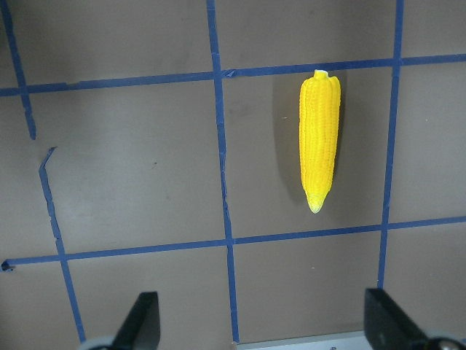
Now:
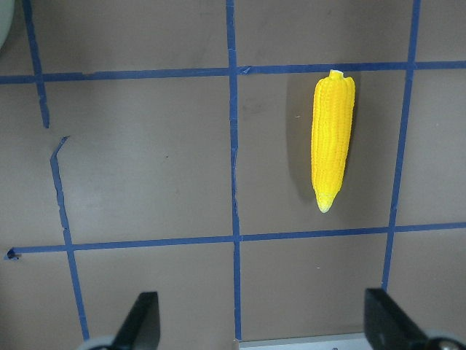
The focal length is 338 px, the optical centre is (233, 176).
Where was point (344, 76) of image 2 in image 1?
[329, 75]
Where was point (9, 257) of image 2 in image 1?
[3, 268]
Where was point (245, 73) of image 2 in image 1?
[230, 76]
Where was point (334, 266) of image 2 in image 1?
[329, 266]
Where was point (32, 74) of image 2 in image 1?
[16, 86]
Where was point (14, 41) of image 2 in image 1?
out of view
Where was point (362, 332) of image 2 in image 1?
[361, 331]
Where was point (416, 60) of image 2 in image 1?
[402, 56]
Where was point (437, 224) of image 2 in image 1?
[431, 220]
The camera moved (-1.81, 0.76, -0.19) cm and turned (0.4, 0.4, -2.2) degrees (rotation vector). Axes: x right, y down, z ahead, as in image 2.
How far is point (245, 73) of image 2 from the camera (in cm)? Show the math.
Same point in image 1: (230, 76)
Lens distortion: small
Corrected for the turn = (230, 76) rotated by (-0.4, -0.4, 2.2) degrees = (231, 78)
Parallax in x = 231 − 245 = -14 px
Pixels from centre = 231 − 233 = -2 px
Depth = (focal length × move right − pixels from centre × move ahead) ÷ parallax = (338 × (-1.81) − (-2) × (-0.19)) ÷ (-14) = (-611.78 − 0.38) ÷ (-14) = -612.16 ÷ (-14) = 43.7 cm
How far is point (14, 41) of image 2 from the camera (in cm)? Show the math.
Same point in image 1: out of view, so can't triangulate
Depth ≈ 40.7 cm
